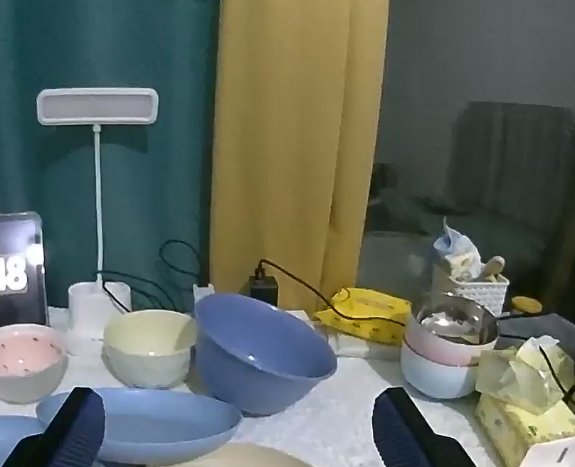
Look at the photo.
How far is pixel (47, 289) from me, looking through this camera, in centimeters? Maybe 62.0 cm.
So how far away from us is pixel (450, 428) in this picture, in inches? The depth is 17.6 in.
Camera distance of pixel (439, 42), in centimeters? Approximately 90.3 cm.
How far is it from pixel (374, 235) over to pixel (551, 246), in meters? I get 0.685 m.
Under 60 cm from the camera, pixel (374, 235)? No.
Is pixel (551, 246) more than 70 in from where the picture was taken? No.
